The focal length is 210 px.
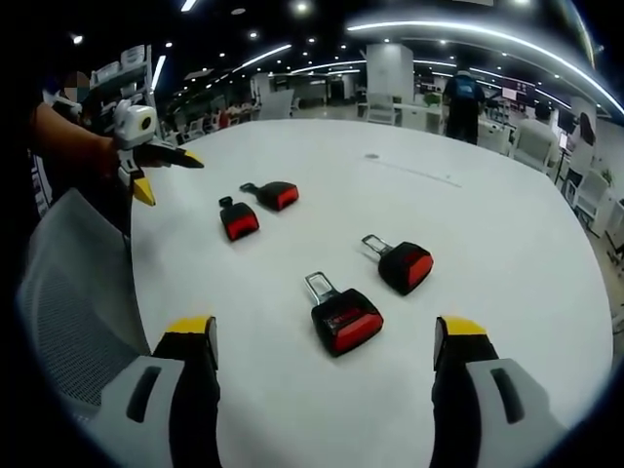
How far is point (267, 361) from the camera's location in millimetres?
146

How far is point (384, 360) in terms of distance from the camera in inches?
5.47

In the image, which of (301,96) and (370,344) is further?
(301,96)

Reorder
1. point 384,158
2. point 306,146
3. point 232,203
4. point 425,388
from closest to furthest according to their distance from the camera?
1. point 425,388
2. point 232,203
3. point 384,158
4. point 306,146

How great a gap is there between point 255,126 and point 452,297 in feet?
4.919

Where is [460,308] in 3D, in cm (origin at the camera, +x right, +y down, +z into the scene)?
(14.6, 8.2, 16.3)

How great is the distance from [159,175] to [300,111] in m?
5.291

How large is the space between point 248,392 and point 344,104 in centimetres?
600.8

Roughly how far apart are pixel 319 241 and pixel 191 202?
346mm

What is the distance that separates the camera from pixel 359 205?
1.112ft

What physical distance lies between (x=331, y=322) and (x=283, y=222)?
0.642 ft

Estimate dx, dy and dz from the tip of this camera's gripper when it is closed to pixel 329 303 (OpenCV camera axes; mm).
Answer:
(5, 0, 38)

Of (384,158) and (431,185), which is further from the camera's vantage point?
(384,158)

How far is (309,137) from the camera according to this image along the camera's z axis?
808mm

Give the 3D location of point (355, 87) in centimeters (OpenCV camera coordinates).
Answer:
(98.9, -383.8, 453.9)

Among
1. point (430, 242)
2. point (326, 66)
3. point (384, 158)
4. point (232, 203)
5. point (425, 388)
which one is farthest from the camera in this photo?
point (326, 66)

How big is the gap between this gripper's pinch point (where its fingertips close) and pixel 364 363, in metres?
0.060

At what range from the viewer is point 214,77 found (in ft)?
13.820

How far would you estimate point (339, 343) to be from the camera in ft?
0.456

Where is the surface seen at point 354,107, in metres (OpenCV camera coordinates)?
(0.930, -3.172, 4.647)

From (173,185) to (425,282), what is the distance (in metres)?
0.726

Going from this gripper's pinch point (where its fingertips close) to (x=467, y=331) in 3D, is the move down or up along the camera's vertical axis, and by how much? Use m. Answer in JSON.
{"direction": "up", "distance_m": 0.018}

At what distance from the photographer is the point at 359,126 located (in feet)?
3.279

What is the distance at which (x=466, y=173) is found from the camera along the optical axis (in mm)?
449

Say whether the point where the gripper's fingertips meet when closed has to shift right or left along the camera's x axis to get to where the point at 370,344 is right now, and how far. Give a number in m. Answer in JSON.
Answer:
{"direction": "right", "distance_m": 0.041}

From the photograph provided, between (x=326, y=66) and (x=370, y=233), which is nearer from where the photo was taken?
(x=370, y=233)

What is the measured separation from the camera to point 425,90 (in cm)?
370.6
